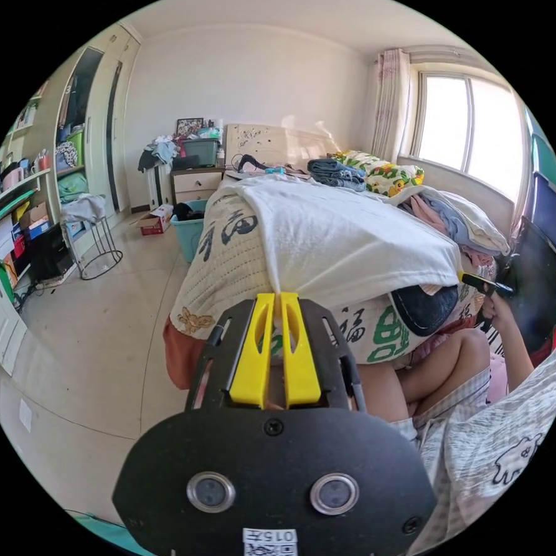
What's the camera depth reading for pixel column 309, row 310?
A. 10 cm B. 3 cm C. 19 cm D. 5 cm

A

Which one is farther, camera-wise: pixel column 325, row 143 or pixel column 149, row 405?
A. pixel column 149, row 405 B. pixel column 325, row 143

B

How far apart, point to point, are pixel column 309, row 311 and pixel column 137, row 274?
A. 199 cm B. 107 cm C. 57 cm D. 31 cm

B

If you stretched a string from pixel column 309, row 310 straight to pixel column 325, row 143, how long would it be?
A. 31 cm B. 64 cm C. 268 cm D. 131 cm

C

